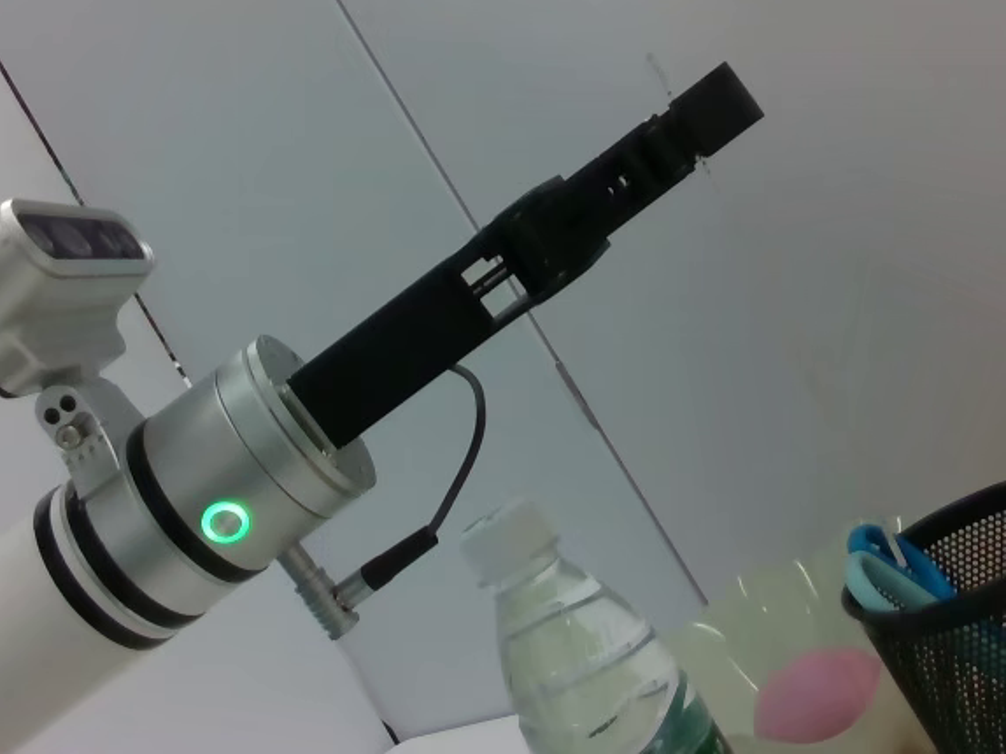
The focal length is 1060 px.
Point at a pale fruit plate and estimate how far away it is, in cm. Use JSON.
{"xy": [745, 614], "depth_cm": 57.8}
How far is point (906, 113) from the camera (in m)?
0.481
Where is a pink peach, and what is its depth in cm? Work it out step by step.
Position in the image: (812, 695)
Opposite edges: (758, 695), (873, 695)
Apparent size = 873 - 758 = 115 px
Physical size: about 4.8 cm
Depth = focal length * physical size / apparent size = 1060 * 4.8 / 115 = 44.2 cm
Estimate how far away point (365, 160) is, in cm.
71.2
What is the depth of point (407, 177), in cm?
69.2
